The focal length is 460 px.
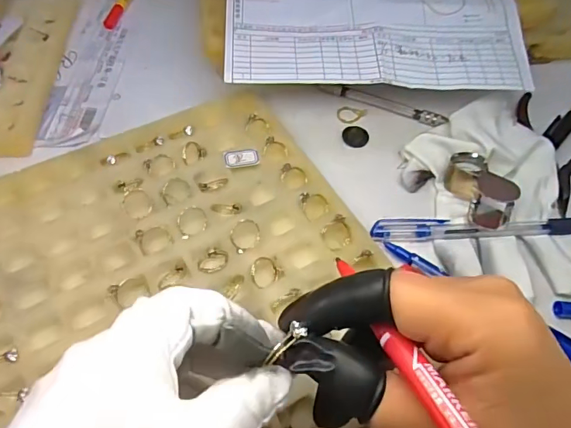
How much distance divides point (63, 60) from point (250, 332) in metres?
0.326

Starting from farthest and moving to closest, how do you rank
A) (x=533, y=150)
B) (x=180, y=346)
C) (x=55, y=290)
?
(x=533, y=150) > (x=55, y=290) > (x=180, y=346)

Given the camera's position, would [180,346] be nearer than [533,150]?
Yes

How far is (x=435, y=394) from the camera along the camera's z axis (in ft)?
0.462

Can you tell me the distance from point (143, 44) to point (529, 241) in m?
0.338

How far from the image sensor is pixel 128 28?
404 mm

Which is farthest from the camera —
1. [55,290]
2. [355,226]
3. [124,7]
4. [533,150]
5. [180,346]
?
[124,7]

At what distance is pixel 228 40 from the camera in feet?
1.024

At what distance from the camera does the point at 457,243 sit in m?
0.295

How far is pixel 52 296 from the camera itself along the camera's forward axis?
25.1cm

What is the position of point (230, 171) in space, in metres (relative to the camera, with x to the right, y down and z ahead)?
(-0.037, -0.029, 0.304)

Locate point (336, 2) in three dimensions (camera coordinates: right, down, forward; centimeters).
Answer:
(3.7, -15.5, 33.6)

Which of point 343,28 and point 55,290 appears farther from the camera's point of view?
point 343,28

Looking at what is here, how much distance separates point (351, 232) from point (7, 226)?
0.214 m

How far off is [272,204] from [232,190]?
0.028 metres

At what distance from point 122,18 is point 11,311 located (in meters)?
0.285

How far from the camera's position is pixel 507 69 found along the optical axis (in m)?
0.321

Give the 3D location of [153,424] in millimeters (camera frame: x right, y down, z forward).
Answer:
(-38, 61, 129)

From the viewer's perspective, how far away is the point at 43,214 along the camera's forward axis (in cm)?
28.2

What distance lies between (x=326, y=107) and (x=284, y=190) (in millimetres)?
97

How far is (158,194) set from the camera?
29.0cm

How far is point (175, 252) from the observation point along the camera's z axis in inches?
10.62

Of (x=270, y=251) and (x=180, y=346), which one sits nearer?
(x=180, y=346)
